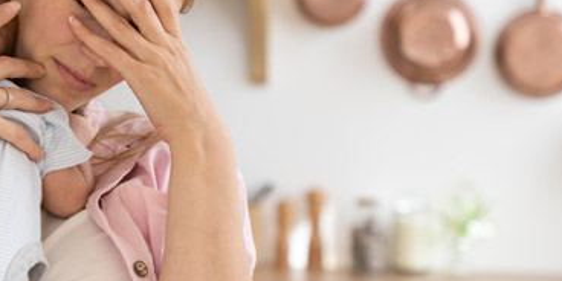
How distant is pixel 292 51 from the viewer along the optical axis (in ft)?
10.5

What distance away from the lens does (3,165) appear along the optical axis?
1.11m

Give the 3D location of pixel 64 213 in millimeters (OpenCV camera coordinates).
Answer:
(-229, 77, 1212)

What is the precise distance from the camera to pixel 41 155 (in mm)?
1149

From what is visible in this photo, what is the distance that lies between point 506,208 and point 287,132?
624 mm

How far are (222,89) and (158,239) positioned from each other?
6.56 feet

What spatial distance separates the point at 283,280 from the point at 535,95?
85 centimetres

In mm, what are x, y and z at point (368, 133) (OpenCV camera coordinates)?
(239, -19, 3216)

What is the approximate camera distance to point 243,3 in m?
3.20

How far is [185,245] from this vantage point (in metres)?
1.14

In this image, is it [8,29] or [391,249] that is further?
[391,249]

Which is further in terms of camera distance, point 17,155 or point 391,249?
point 391,249

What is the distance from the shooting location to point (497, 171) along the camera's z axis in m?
3.21

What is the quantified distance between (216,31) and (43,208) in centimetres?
200

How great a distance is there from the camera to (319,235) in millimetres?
3175

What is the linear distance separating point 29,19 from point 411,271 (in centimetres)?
207

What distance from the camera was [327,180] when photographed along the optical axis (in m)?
3.23

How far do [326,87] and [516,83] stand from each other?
0.50m

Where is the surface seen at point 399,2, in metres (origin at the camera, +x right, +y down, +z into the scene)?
(0.32, -0.37, 3.18)

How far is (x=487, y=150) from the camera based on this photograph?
3.21 metres

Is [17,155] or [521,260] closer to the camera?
[17,155]
